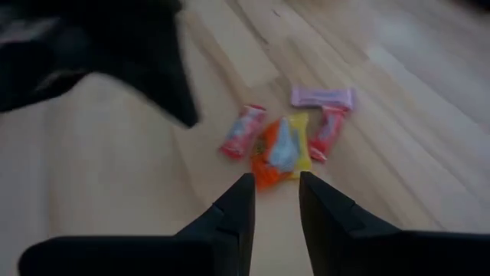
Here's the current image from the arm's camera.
- How broad is the candy at pixel column 247, row 126?
- 1 inch.
- Please report the distance between the lens and the candy at pixel column 247, row 126.
a. 18 inches b. 10 inches c. 5 inches d. 3 inches
- b
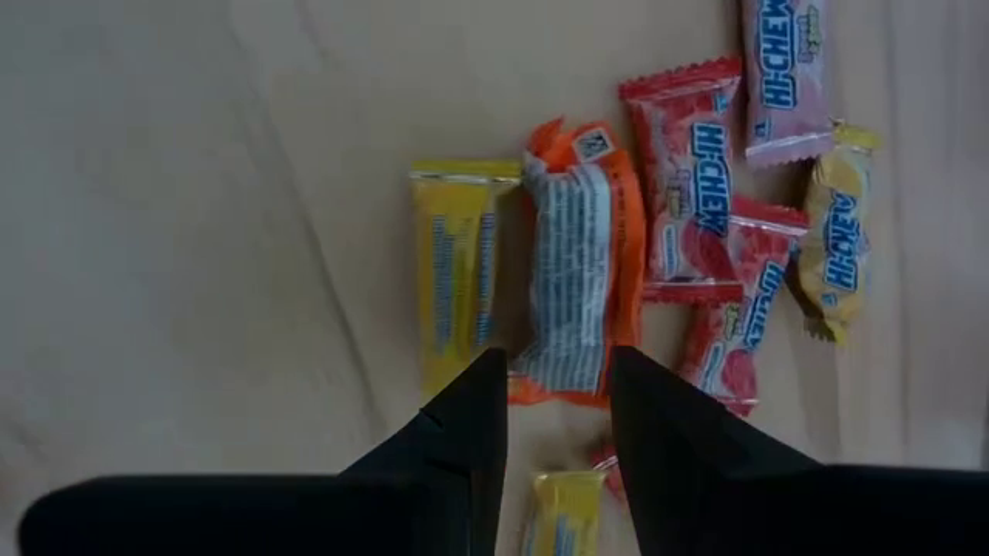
- Please report the distance between the lens and the yellow candy at pixel column 832, row 263.
a. 10 inches b. 20 inches c. 5 inches d. 3 inches
- c
